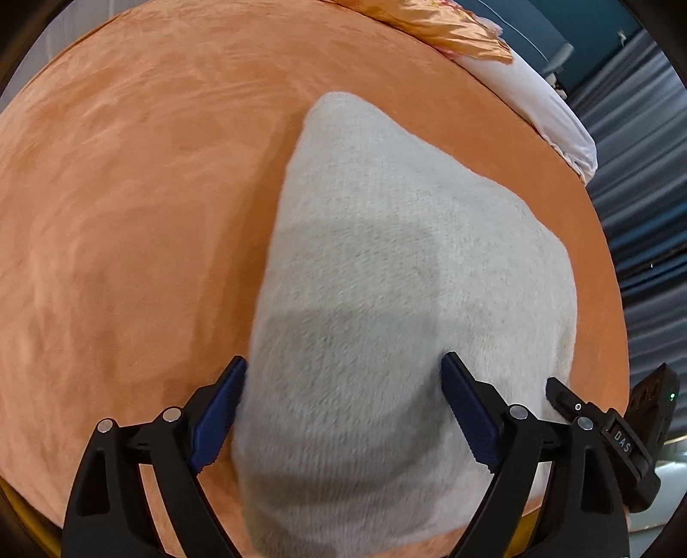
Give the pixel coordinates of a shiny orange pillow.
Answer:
(451,25)

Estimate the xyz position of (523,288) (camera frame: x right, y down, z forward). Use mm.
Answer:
(122, 0, 152)

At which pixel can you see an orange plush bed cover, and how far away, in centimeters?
(128, 193), 11.8 centimeters

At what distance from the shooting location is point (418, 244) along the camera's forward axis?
4.94 inches

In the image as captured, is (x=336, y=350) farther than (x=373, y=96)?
No

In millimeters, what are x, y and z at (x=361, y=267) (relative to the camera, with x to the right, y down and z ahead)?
(7, -9, 111)

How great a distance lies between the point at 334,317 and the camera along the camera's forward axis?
10.2 cm

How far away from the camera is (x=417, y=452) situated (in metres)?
0.10

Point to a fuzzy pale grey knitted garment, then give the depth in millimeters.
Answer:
(386, 300), 111 millimeters

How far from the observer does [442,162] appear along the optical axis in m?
0.17

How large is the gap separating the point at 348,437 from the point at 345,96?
0.679 ft

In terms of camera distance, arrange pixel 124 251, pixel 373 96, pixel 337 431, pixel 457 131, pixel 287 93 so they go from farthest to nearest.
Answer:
pixel 457 131, pixel 373 96, pixel 287 93, pixel 124 251, pixel 337 431

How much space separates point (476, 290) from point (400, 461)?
0.10 meters

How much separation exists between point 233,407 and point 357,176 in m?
0.12

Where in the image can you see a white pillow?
(554, 112)

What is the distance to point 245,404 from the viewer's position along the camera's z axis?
0.09 m

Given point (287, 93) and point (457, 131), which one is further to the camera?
point (457, 131)

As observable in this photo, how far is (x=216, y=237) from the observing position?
137 millimetres

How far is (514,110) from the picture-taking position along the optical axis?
23.40 inches

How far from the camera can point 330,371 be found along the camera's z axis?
0.311 ft

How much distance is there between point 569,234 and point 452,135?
35.1 centimetres
